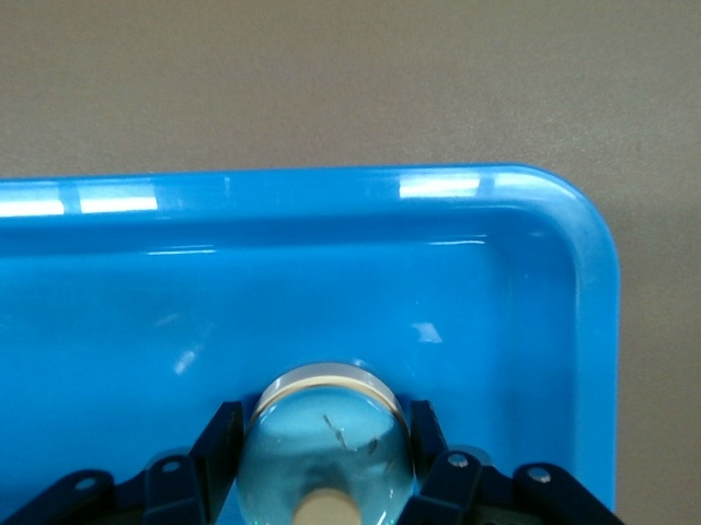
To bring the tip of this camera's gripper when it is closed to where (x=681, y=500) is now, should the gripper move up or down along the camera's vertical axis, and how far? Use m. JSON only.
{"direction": "down", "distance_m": 0.036}

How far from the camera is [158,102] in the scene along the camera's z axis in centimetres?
15.1

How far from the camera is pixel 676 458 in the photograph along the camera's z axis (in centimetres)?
16.9

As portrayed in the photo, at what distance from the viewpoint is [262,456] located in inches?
5.14

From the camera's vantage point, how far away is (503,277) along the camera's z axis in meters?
0.155

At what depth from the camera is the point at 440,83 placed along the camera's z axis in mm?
154

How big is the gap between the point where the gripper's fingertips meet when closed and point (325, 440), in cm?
3.6

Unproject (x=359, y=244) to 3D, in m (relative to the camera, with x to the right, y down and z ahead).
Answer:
(0.002, -0.007, 0.153)

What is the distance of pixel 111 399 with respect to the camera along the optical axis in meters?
0.157

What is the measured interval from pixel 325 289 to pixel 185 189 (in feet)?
0.196

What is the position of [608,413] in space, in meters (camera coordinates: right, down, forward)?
(0.081, 0.048, 0.134)

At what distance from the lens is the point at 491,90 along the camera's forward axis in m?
0.155

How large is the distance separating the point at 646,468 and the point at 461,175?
145 mm

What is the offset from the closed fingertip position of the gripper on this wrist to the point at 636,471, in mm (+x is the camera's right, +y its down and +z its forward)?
(125, 24, 5)

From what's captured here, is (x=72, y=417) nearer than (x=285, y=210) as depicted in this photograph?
No

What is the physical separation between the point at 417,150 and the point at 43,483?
0.188m

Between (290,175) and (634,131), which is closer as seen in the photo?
(290,175)

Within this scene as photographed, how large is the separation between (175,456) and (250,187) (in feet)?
0.253

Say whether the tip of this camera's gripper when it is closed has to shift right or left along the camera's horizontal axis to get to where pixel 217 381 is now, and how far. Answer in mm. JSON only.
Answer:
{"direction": "left", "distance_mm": 40}

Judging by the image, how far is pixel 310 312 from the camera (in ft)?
0.513

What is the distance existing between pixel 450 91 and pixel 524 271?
2.78 inches

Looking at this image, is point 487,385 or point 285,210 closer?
point 285,210

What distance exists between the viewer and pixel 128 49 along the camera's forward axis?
15.0 cm

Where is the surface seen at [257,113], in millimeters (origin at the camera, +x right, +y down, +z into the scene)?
(-34, -55, 153)

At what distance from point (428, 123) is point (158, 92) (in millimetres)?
98
